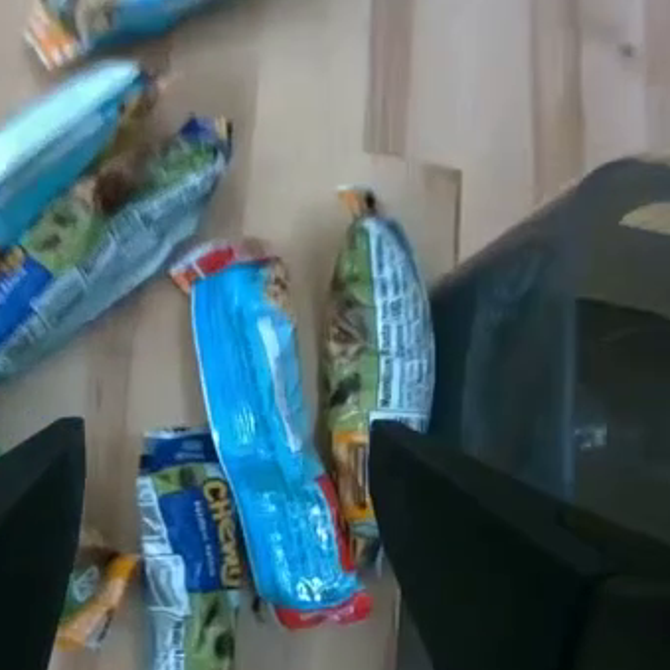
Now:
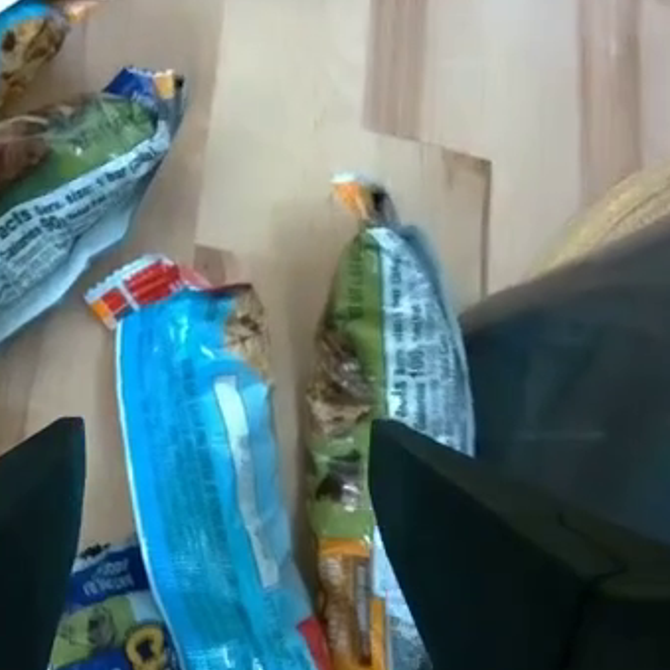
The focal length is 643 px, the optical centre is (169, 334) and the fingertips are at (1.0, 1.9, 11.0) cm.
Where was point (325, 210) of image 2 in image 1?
[334, 209]
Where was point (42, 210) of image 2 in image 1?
[143, 213]
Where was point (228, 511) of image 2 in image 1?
[267, 403]
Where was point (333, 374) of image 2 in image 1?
[340, 321]
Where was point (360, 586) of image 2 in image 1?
[359, 461]
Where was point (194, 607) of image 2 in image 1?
[247, 467]
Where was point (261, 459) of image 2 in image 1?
[289, 371]
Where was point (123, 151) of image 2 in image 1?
[195, 173]
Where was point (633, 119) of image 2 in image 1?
[577, 136]
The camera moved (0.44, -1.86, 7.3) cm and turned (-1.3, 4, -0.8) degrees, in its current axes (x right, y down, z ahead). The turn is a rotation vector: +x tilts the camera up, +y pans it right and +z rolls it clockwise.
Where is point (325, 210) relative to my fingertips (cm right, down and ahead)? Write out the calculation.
Same point in image 1: (334, 209)
Lens distortion: small
Without the rotation = (334, 209) rotated by (1.3, -4, 0.8) degrees = (289, 198)
Parallax in x = 289 − 325 = -36 px
Pixels from centre = 289 − 169 = 120 px
Depth = (focal length × move right − pixels from centre × move ahead) ÷ parallax = (643 × 0.44 − 120 × 7.3) ÷ (-36) = (282.92 − 876) ÷ (-36) = -593.08 ÷ (-36) = 16.5 cm
Right of the camera = (x − centre x) × depth ÷ focal length = (325 − 169) × 16.5 ÷ 643 = 4.0 cm
Down from the camera = (y − centre y) × depth ÷ focal length = (210 − 334) × 16.5 ÷ 643 = -3.2 cm
From the fingertips = (right, down, depth) − fingertips = (4.0, -3.2, 16.5) − (1.0, 1.9, 11.0) = (3.0, -5.1, 5.5) cm
Between the fingers? no
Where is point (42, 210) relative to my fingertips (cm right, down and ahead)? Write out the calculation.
Same point in image 1: (143, 213)
Lens distortion: small
Without the rotation = (143, 213) rotated by (1.3, -4, 0.8) degrees = (99, 196)
Parallax in x = 99 − 42 = 57 px
Pixels from centre = 99 − 169 = -70 px
Depth = (focal length × move right − pixels from centre × move ahead) ÷ parallax = (643 × 0.44 − (-70) × 7.3) ÷ 57 = (282.92 − (-511)) ÷ 57 = 793.92 ÷ 57 = 13.9 cm
Right of the camera = (x − centre x) × depth ÷ focal length = (42 − 169) × 13.9 ÷ 643 = -2.7 cm
Down from the camera = (y − centre y) × depth ÷ focal length = (210 − 334) × 13.9 ÷ 643 = -2.7 cm
From the fingertips = (right, down, depth) − fingertips = (-2.7, -2.7, 13.9) − (1.0, 1.9, 11.0) = (-3.7, -4.6, 2.9) cm
Between the fingers? no
